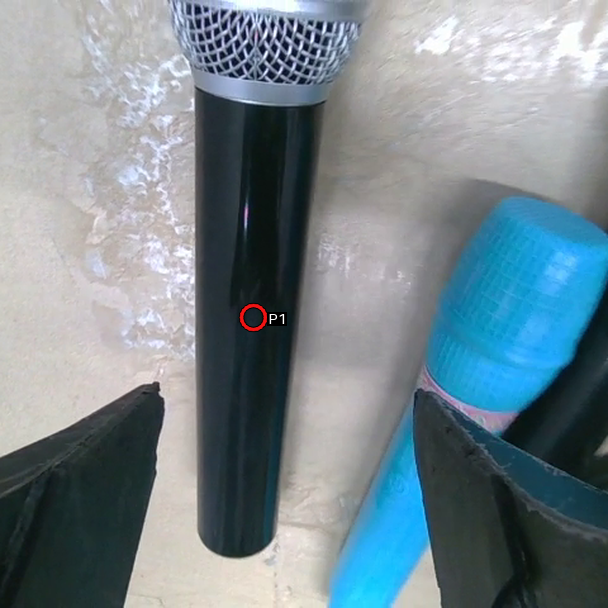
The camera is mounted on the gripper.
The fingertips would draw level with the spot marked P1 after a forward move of 0.027 m.
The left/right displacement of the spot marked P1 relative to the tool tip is 0.011 m to the left.
